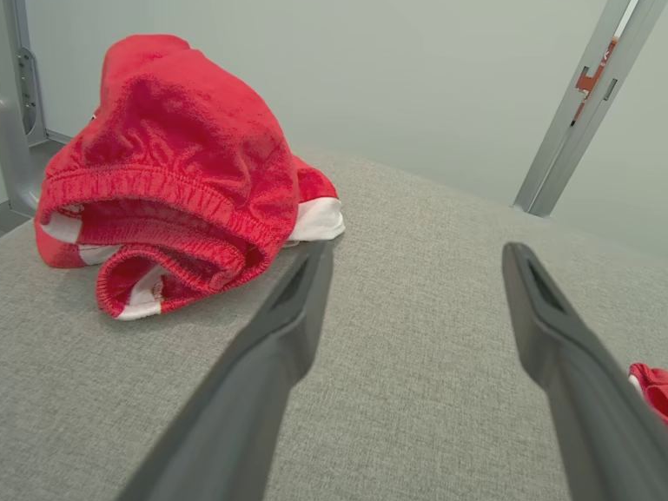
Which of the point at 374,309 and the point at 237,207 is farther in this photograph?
the point at 374,309

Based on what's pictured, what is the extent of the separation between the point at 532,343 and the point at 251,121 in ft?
0.64

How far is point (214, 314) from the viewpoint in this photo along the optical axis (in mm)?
259

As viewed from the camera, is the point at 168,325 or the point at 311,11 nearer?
the point at 168,325

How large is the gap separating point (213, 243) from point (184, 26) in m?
0.69

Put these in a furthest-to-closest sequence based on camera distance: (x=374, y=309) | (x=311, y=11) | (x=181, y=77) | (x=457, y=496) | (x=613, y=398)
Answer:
(x=311, y=11) > (x=374, y=309) > (x=181, y=77) > (x=457, y=496) > (x=613, y=398)

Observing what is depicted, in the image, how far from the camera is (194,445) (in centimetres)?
6.4

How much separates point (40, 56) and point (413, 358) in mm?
999

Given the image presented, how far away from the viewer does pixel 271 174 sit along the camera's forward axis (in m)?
0.25

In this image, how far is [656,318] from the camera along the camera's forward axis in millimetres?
316

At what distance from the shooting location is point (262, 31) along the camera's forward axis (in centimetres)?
73.4

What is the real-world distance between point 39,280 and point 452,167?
25.28 inches

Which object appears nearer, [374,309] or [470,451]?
[470,451]

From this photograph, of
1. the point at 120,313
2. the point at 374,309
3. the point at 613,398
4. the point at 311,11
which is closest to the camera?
the point at 613,398

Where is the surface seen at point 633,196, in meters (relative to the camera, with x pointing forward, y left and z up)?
(0.676, -0.530, 0.095)

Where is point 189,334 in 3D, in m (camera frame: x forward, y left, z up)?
(0.246, 0.077, -0.045)

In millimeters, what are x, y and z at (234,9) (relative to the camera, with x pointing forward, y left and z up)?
(730, 167, 408)

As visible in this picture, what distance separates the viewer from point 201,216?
9.00 inches

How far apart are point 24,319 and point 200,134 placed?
0.443 ft

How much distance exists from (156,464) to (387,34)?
72.8 cm

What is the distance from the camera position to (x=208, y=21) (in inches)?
29.70

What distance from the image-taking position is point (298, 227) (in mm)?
294

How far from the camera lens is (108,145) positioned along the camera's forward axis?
212 mm
